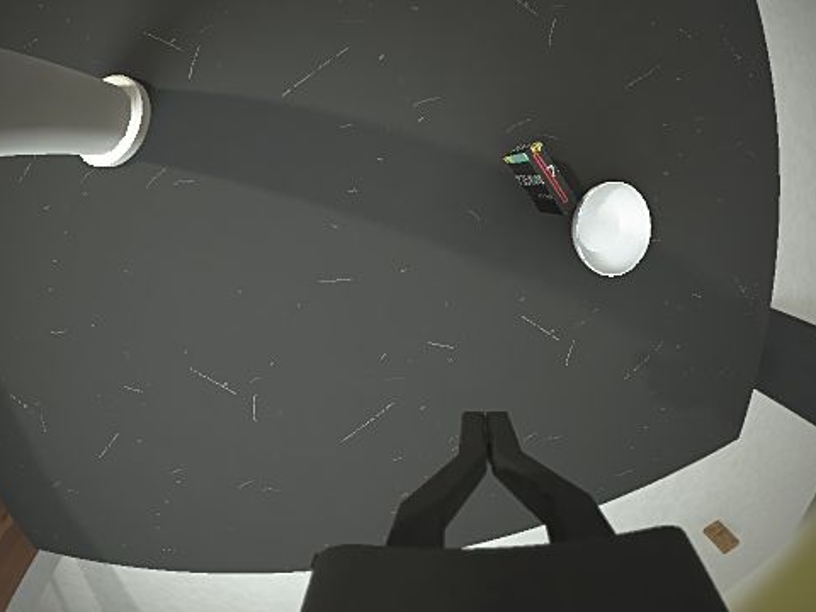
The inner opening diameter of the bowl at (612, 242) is 4 in.
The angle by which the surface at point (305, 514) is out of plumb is 90°.
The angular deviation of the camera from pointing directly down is 18°.
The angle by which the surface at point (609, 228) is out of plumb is 89°.
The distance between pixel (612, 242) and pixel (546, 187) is 5 in.
